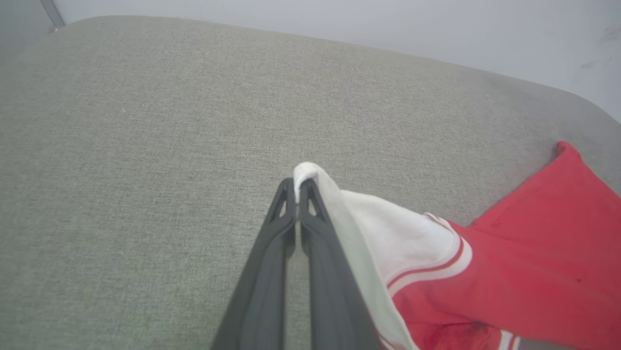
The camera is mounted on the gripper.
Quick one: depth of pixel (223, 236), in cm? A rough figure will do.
I'd say 17 cm.
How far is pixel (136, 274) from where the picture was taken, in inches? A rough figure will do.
That's 6 in.
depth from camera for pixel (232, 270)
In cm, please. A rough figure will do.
The depth is 16 cm.
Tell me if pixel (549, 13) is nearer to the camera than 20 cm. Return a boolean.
false
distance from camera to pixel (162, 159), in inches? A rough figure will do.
Close to 8 in.
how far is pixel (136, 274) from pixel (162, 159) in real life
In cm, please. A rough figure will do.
That's roughly 9 cm.
